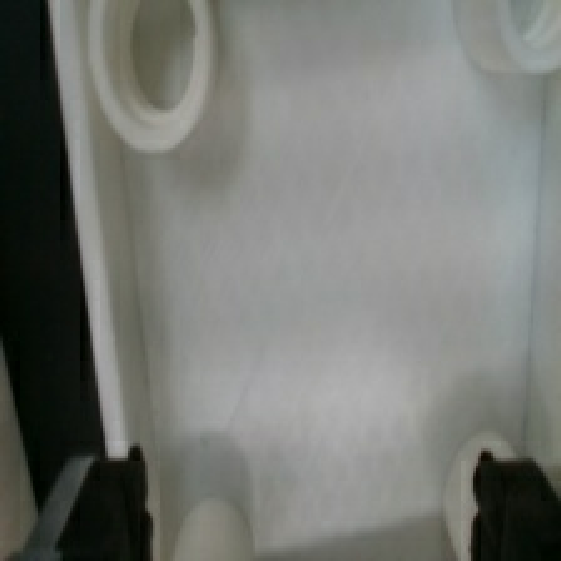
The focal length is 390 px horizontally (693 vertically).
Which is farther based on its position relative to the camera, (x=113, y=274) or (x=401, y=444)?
(x=401, y=444)

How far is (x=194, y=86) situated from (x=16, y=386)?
0.10 metres

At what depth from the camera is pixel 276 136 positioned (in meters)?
0.14

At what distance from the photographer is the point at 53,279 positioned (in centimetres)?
14.4

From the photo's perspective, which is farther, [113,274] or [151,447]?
[151,447]

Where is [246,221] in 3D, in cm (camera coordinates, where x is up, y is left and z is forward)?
(1.1, 1.4, 14.5)

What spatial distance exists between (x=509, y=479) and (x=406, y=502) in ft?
0.33

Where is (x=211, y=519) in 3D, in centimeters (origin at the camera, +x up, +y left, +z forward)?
(-5.3, 2.8, 15.3)

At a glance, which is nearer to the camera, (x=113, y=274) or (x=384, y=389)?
(x=113, y=274)

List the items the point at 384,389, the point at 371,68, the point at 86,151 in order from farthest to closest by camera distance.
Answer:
1. the point at 384,389
2. the point at 371,68
3. the point at 86,151

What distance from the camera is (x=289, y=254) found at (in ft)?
0.49

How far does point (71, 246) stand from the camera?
0.14 m

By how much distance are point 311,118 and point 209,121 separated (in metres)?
0.04

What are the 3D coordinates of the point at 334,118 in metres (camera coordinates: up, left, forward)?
(0.032, -0.018, 0.142)

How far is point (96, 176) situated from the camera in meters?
0.11

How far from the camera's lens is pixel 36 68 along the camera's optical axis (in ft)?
0.43

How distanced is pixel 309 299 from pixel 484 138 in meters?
0.07

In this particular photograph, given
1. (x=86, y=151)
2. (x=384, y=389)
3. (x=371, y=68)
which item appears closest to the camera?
(x=86, y=151)

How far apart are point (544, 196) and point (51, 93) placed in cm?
17.9

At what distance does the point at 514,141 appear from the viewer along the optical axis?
0.487 feet

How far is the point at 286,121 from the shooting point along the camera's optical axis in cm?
14.0

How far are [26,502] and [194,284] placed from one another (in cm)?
8.1

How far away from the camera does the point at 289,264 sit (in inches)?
5.86
